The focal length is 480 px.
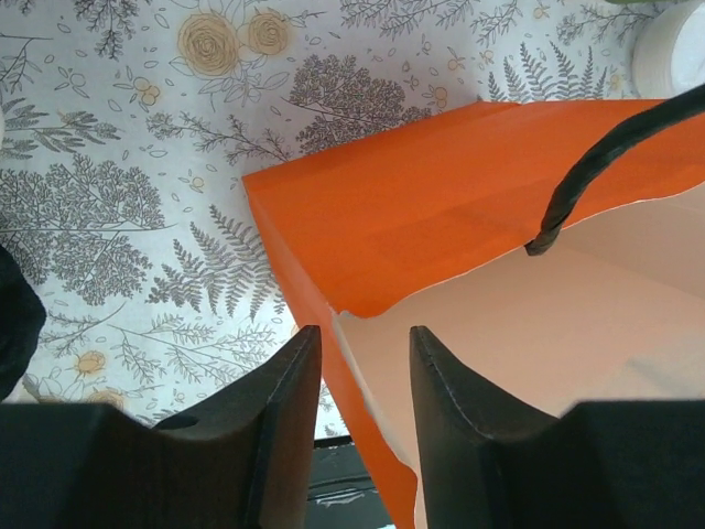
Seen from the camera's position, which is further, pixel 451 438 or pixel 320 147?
pixel 320 147

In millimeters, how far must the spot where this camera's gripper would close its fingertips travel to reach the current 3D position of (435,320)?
141

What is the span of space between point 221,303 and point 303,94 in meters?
0.17

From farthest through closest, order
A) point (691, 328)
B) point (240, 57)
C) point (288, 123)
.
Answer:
point (288, 123), point (240, 57), point (691, 328)

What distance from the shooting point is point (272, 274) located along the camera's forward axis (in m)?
0.39

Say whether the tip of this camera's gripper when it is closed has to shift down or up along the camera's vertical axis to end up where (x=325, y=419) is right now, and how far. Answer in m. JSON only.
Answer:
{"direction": "down", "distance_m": 0.127}

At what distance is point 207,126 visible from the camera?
34.0 centimetres

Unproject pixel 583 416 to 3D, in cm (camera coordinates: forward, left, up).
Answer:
(3.4, -1.7, -1.1)

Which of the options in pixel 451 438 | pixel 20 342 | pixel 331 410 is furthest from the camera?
pixel 331 410

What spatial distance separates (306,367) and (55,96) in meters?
0.30

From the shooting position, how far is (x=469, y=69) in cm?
38.5

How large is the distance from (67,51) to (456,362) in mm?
320

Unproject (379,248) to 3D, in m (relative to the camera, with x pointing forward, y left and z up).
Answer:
(0.163, -0.009, 0.005)

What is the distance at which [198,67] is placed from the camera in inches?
12.84

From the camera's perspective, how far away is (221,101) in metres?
0.34

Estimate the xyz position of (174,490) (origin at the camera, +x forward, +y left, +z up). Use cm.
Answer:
(4.7, 1.7, -2.2)

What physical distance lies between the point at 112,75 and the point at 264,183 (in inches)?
4.77

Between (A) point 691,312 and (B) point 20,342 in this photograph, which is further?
(B) point 20,342

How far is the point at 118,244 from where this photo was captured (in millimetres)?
347

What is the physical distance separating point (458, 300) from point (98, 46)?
27.8 cm

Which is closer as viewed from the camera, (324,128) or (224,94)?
(224,94)

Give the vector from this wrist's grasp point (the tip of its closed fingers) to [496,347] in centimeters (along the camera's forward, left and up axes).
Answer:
(10.2, -7.3, -2.4)

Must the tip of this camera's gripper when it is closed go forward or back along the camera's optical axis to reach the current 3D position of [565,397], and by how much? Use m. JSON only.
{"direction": "forward", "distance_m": 0.066}

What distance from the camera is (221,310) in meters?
0.39

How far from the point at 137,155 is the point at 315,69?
5.50 inches

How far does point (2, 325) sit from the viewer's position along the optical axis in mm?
286

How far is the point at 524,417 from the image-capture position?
0.248 feet
